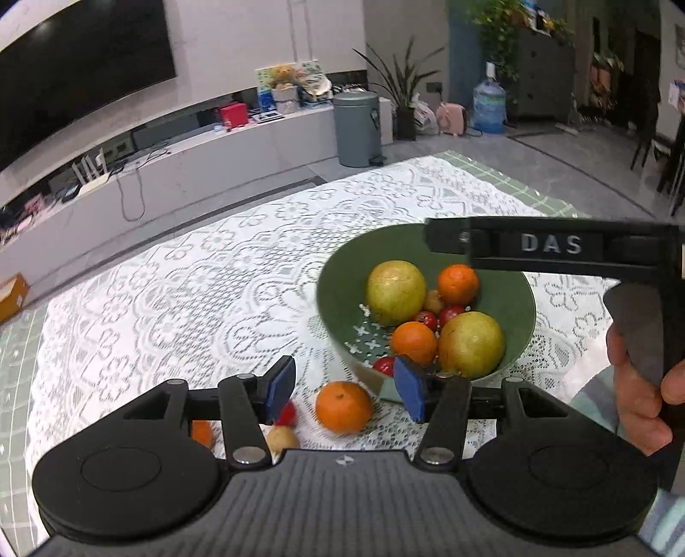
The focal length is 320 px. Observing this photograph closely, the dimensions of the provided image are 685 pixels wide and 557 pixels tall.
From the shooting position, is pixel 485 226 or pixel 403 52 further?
pixel 403 52

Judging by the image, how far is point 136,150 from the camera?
145.2 centimetres

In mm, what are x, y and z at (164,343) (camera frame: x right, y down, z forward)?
(-223, 72, 349)

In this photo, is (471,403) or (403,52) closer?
(471,403)

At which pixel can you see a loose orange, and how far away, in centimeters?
(343,407), 24.5 centimeters

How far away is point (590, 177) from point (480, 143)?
33.09 inches

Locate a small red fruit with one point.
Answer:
(288, 414)

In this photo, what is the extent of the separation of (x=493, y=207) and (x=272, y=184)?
136.9 centimetres

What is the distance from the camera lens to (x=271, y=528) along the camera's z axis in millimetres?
41

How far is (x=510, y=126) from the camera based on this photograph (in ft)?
7.48

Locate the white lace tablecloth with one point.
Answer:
(193, 300)

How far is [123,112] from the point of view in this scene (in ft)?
4.12

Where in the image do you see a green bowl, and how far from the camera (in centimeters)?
(338, 274), 31.6 centimeters

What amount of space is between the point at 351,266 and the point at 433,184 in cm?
36.1

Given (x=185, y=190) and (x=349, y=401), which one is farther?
(x=185, y=190)

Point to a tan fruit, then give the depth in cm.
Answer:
(281, 439), 23.8 cm

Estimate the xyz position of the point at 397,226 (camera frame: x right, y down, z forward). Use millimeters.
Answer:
(58, -65, 343)

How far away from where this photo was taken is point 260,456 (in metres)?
0.06

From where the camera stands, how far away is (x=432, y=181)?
0.60 m

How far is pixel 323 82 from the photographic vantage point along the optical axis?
5.469 ft

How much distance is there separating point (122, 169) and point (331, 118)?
121.9 cm

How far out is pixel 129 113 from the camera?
128.0 cm
